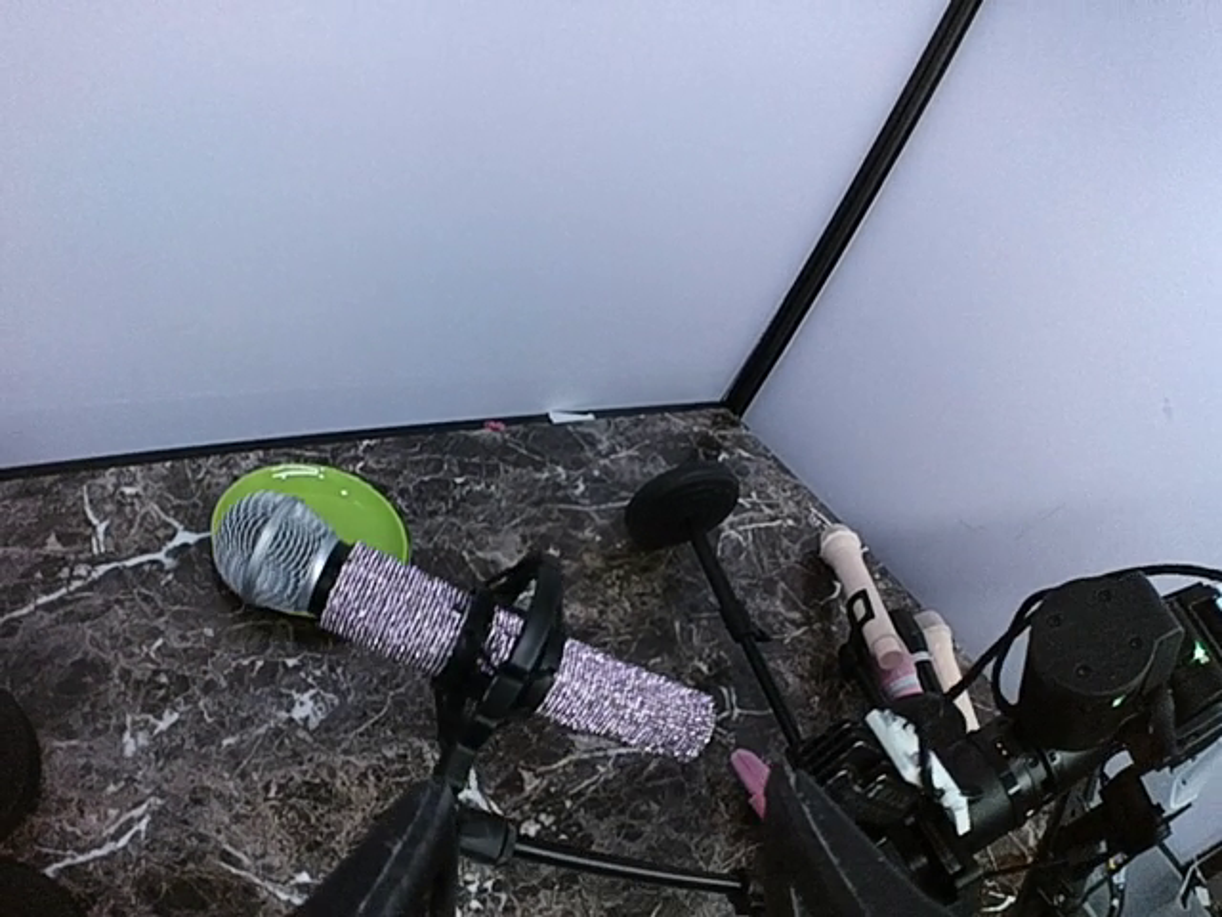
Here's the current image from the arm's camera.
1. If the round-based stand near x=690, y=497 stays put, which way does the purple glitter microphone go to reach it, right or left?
right
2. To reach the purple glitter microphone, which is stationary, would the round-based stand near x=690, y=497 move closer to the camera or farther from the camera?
closer
